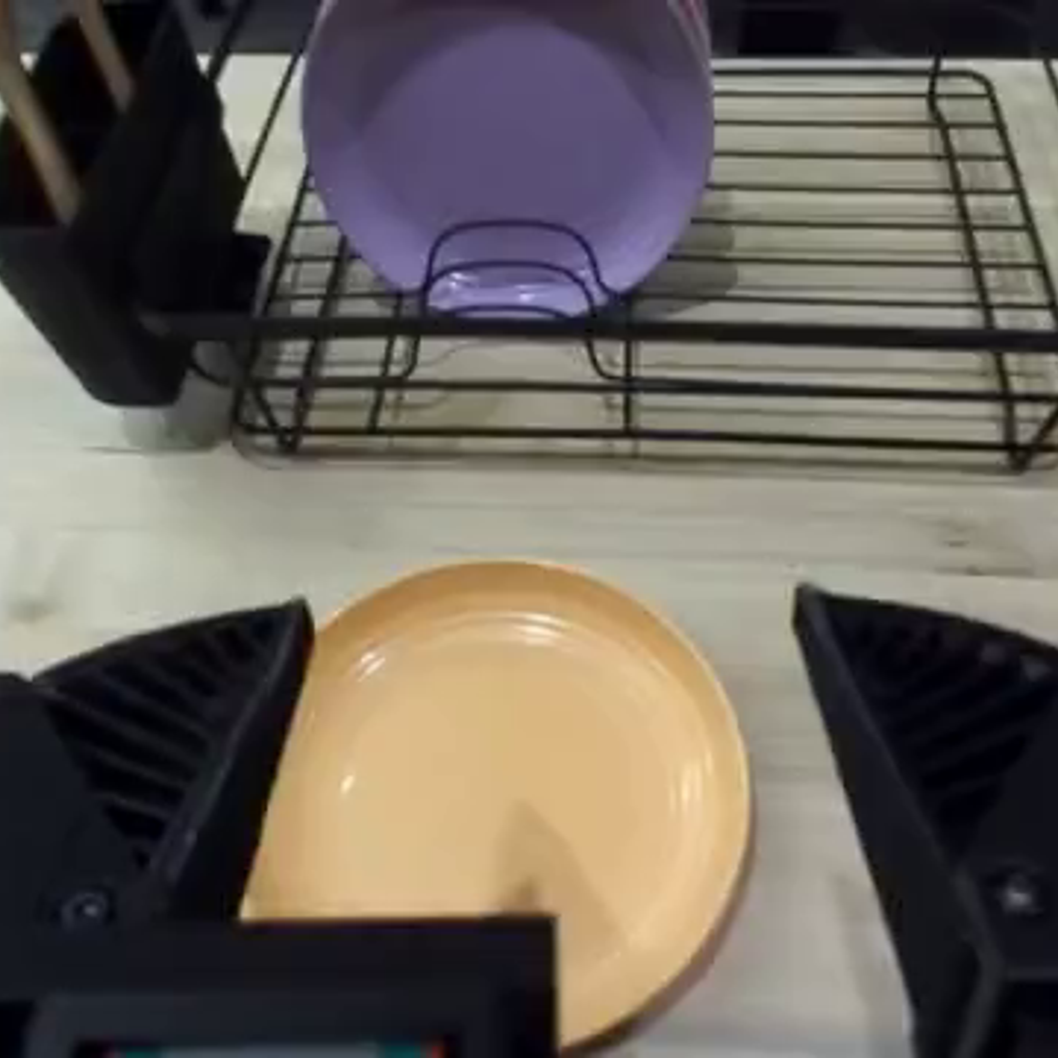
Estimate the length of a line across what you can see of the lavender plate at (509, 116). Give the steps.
Actual size ≈ 17.3 cm
Opposite edges: (310, 157), (709, 157)
Apparent size = 709 - 310 = 399 px
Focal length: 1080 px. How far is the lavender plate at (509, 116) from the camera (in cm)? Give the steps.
Depth = focal length · actual size / apparent size = 1080 · 17.3 / 399 = 46.8 cm
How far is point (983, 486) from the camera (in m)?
0.45
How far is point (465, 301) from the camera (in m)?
0.51
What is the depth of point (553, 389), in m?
0.49
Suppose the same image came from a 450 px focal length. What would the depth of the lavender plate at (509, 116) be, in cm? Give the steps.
Depth = focal length · actual size / apparent size = 450 · 17.3 / 399 = 19.5 cm
